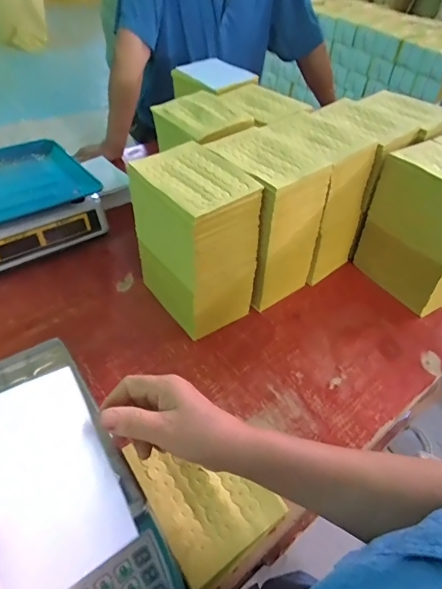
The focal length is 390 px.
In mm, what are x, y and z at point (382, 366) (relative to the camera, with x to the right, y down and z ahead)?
(250, 111, 600)

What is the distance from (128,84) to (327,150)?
0.547 m

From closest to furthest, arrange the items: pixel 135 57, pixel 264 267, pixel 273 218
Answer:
pixel 273 218 < pixel 264 267 < pixel 135 57

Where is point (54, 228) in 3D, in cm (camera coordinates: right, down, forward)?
(-29.3, -11.6, 68.1)

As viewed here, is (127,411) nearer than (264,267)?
Yes

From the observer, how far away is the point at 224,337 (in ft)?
2.008

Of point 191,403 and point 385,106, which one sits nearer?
point 191,403

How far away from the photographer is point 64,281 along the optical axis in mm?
682

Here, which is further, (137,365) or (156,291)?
(156,291)

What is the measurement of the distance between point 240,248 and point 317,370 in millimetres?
218

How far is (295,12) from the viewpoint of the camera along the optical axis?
97.0 cm

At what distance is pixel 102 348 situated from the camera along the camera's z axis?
58.4 cm

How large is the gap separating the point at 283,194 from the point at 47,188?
0.447 m

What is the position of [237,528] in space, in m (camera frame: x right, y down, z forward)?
(0.017, 0.241, 0.399)

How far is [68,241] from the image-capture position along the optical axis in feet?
2.296

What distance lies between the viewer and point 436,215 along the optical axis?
593 millimetres

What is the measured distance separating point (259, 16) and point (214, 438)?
3.385ft

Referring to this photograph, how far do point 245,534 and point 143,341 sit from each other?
0.994 feet

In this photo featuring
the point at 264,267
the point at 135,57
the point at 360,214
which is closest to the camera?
the point at 264,267

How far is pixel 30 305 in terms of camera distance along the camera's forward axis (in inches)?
24.85

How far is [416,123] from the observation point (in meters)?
0.742

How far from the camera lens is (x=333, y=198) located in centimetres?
60.7

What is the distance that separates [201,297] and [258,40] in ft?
2.701
